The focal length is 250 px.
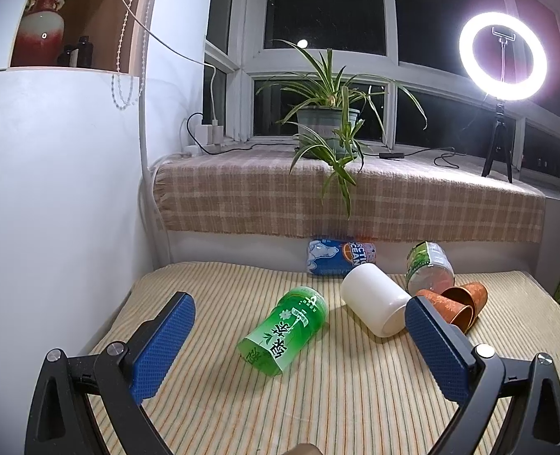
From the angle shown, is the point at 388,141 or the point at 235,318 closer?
the point at 235,318

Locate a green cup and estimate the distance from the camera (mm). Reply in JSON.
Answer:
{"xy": [285, 340], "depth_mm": 255}

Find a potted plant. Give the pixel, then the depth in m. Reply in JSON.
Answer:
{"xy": [326, 124], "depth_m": 0.514}

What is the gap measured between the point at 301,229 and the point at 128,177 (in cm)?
34.8

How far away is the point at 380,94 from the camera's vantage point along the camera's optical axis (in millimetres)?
1014

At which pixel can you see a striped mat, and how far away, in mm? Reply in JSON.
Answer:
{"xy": [338, 396], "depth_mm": 227}

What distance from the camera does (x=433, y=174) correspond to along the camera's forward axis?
43.9 centimetres

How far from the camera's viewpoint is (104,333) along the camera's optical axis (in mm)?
320

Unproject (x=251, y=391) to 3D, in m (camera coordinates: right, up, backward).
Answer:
(-0.034, -0.178, -0.235)

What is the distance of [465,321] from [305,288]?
0.787ft

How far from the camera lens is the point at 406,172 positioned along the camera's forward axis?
0.43m

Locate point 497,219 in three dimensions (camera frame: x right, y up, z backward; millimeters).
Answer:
(484, 18, -412)

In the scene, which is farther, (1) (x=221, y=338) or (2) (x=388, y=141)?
(2) (x=388, y=141)

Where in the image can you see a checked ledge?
(335, 197)

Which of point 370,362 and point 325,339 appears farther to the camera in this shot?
point 325,339

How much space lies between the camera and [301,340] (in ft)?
0.90

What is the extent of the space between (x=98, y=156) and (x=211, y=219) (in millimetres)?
247

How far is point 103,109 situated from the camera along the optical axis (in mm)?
316

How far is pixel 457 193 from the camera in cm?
41.0

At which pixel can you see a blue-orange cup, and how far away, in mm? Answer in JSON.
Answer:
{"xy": [340, 256], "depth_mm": 433}

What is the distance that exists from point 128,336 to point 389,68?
137.7 centimetres

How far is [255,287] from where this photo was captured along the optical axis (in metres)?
0.42

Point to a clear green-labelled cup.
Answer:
(429,266)
